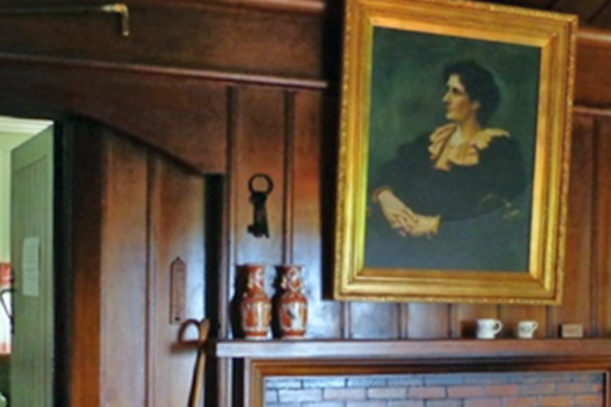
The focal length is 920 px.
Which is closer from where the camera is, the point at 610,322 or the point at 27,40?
the point at 27,40

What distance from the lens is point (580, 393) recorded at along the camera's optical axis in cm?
360

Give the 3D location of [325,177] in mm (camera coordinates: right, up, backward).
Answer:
(75, 95, -3362)

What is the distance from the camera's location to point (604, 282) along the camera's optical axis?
366 cm

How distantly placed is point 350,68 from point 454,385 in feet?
4.12

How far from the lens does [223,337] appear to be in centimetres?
321

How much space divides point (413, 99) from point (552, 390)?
130cm

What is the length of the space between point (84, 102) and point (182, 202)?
48 centimetres

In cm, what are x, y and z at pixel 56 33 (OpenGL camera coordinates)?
(-79, 54, -309)

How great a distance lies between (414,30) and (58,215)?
143 centimetres

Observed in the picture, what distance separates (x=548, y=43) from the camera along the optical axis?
3.43 metres

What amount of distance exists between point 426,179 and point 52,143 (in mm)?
1358

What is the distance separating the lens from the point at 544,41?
3.43m

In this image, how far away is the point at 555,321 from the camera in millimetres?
3576

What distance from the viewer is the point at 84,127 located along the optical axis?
3278 millimetres

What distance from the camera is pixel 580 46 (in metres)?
3.63

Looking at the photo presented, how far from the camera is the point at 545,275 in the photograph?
3469mm

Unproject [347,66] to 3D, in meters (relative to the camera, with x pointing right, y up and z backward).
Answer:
(0.15, 0.47, -3.22)

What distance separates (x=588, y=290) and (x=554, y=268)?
0.90 ft
